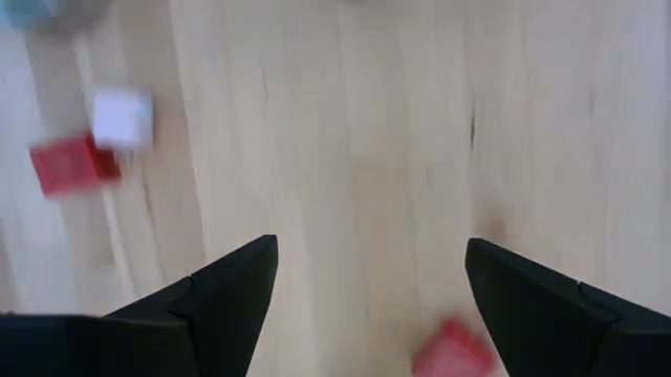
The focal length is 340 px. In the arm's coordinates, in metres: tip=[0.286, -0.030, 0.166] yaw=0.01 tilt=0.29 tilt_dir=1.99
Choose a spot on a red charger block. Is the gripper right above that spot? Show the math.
Red charger block: pixel (73, 165)
Going straight down, the gripper lands at: (377, 198)
Error right in the picture ≈ -0.252 m
Error up in the picture ≈ 0.029 m
Picture right, in the arm's axes = (cos(yaw), sin(yaw)) = (cos(0.01), sin(0.01)) = (1.000, 0.010)
Picture up, in the arm's axes = (-sin(yaw), cos(yaw)) = (-0.010, 1.000)
Move = error right * picture right + error up * picture up = -0.252 * (1.000, 0.010) + 0.029 * (-0.010, 1.000) = (-0.252, 0.026) m
Goal = tip + move = (0.286, -0.030) + (-0.252, 0.026) = (0.034, -0.004) m
Distance to move = sqrt((-0.252)^2 + 0.026^2) = 0.253 m
Lined up (within 0.02 m)? 0.253 >= 0.02, so no
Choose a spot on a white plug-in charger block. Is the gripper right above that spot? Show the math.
White plug-in charger block: pixel (122, 104)
Going straight down, the gripper lands at: (377, 198)
Error right in the picture ≈ -0.204 m
Error up in the picture ≈ 0.078 m
Picture right, in the arm's axes = (cos(yaw), sin(yaw)) = (cos(0.01), sin(0.01)) = (1.000, 0.010)
Picture up, in the arm's axes = (-sin(yaw), cos(yaw)) = (-0.010, 1.000)
Move = error right * picture right + error up * picture up = -0.204 * (1.000, 0.010) + 0.078 * (-0.010, 1.000) = (-0.205, 0.076) m
Goal = tip + move = (0.286, -0.030) + (-0.205, 0.076) = (0.081, 0.046) m
Distance to move = sqrt((-0.205)^2 + 0.076^2) = 0.219 m
Lined up (within 0.02 m)? 0.219 >= 0.02, so no
